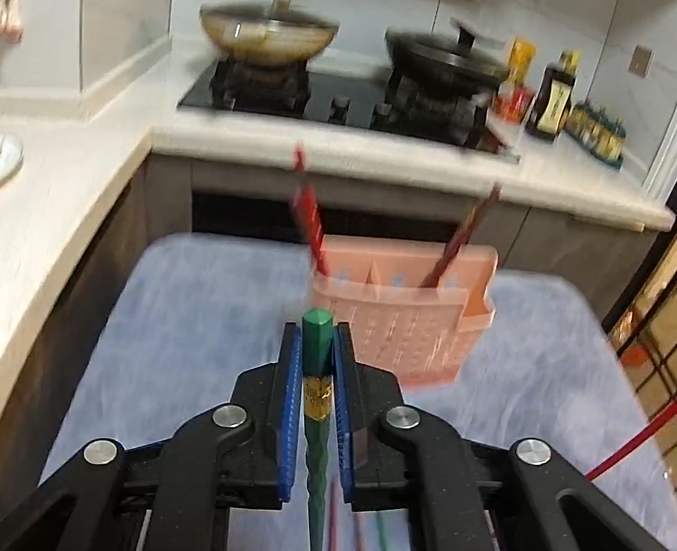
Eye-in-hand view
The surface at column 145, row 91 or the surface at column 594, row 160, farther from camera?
the surface at column 594, row 160
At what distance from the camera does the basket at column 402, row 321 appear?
37.8 centimeters
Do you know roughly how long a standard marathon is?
About 42.2 kilometres
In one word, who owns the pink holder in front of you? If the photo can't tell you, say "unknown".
Unknown
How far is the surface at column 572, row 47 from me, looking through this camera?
114.0 centimeters
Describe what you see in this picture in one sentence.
My gripper is holding a green stick upright in front of a pink holder with red sticks in it, on a blue-grey surface, with a counter and two covered pans on a stove behind.
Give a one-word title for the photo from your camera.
Kitchen
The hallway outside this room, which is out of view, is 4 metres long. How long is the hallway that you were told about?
The hallway is 4 metres long.
